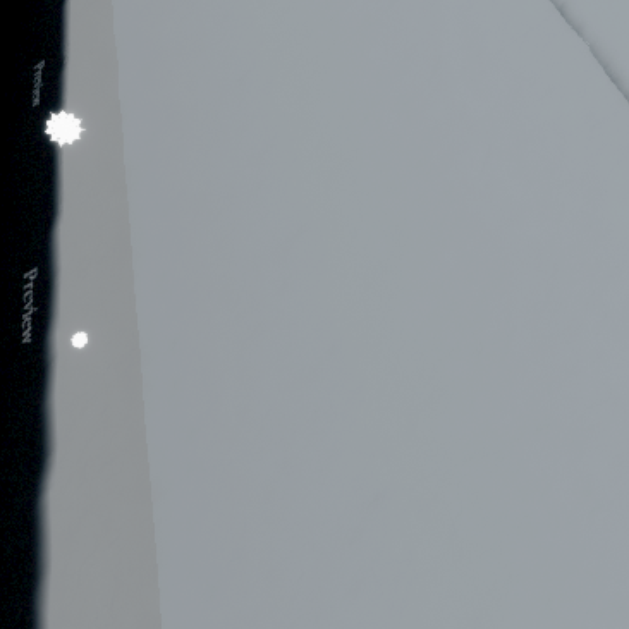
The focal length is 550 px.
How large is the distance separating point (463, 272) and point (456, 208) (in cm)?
30

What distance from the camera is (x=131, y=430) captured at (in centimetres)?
341

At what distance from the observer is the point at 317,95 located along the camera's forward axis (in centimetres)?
290

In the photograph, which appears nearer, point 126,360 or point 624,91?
point 624,91

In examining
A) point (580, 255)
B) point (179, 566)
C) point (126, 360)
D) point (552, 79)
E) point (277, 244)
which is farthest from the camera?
point (126, 360)

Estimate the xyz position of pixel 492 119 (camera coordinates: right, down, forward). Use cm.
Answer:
(77, -85, 226)

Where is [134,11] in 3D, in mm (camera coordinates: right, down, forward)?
(-1274, -2222, 4181)

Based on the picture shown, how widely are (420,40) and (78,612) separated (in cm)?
342

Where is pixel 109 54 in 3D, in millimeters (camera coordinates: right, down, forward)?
(-1794, -2349, 5195)

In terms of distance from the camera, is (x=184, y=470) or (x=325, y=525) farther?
(x=184, y=470)

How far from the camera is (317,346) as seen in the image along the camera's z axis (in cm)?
236

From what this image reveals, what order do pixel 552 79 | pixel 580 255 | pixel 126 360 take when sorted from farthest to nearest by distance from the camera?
pixel 126 360 → pixel 552 79 → pixel 580 255

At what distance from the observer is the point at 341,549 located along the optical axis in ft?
6.64

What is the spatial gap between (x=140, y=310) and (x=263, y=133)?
1133 mm

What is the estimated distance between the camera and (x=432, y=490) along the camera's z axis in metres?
1.89

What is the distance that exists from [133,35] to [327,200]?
2.46m

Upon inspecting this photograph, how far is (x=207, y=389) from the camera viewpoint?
102 inches

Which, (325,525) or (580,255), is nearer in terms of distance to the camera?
(580,255)

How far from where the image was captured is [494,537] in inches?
68.8

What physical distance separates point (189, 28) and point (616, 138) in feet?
9.59

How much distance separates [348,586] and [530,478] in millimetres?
745

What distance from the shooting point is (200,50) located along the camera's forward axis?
3578 millimetres

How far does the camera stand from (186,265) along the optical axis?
2958mm
